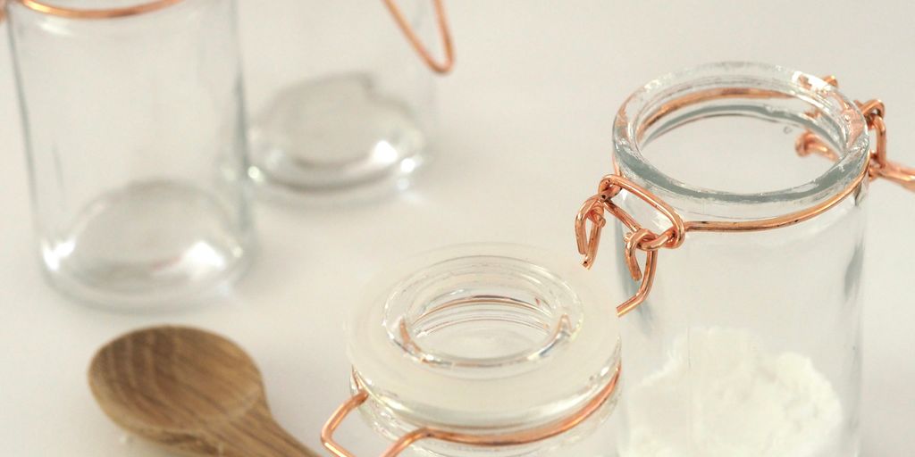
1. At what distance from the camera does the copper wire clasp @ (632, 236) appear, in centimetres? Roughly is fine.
38 centimetres.
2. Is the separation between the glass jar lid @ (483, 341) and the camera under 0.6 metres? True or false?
True.
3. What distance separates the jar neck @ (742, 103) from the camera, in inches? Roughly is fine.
16 inches.
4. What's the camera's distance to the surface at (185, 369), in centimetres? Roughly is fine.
47 centimetres.
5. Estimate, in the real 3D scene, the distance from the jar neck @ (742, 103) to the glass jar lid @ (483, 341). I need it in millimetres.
76 millimetres.
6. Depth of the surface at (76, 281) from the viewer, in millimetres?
508 millimetres.
